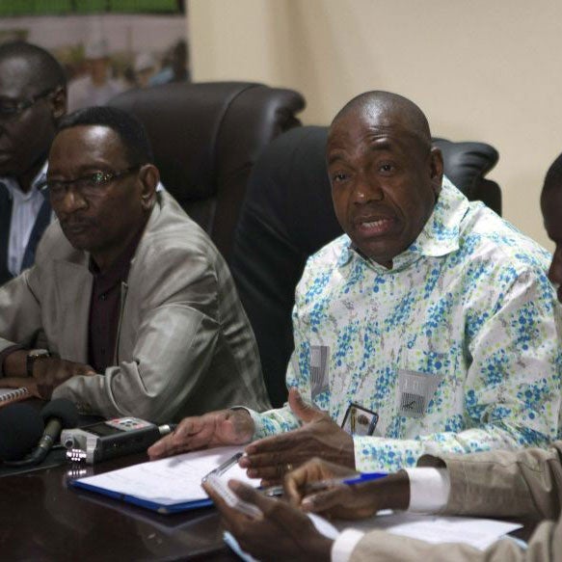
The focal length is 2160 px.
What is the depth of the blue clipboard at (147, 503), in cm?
230.9
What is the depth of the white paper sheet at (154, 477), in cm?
240.7
